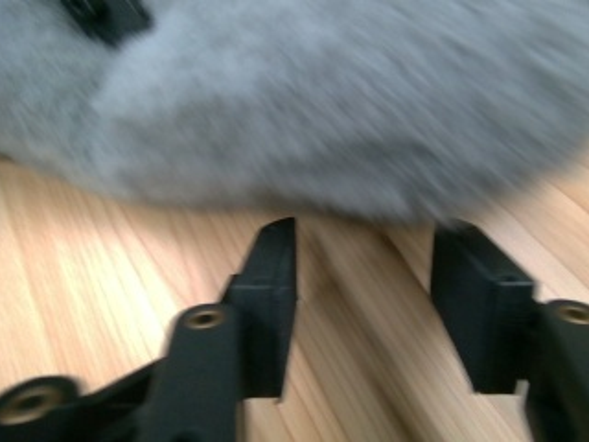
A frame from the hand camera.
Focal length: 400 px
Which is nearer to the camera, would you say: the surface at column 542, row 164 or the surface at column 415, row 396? the surface at column 542, row 164
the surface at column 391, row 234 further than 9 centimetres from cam yes
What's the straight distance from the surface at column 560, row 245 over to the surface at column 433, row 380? 5.6 centimetres
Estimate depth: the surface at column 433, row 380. 10.0 centimetres
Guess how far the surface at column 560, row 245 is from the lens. 11.1 centimetres
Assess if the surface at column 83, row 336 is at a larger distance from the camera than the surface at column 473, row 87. yes
